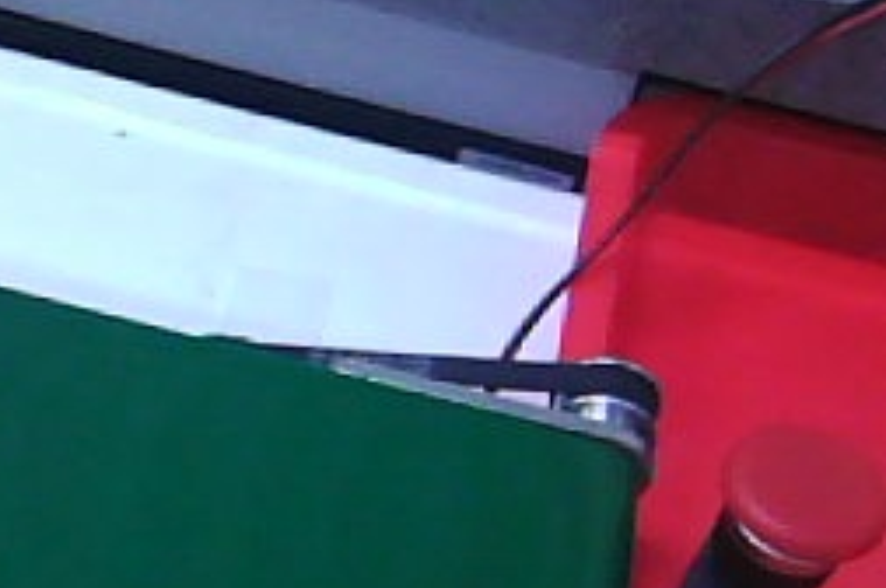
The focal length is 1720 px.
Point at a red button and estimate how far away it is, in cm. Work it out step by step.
Position in the image: (810, 498)
Edge pixels: (753, 435), (860, 555)
Size in the image = sqrt((860 - 753)**2 + (555 - 435)**2) = 161 px
Physical size ~ 3.6 cm
Depth = focal length * physical size / size in the image = 1720 * 3.6 / 161 = 38.5 cm
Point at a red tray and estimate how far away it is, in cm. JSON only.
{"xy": [856, 285], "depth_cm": 54.2}
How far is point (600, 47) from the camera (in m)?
0.507
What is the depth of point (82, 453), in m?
0.386
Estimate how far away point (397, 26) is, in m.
0.534
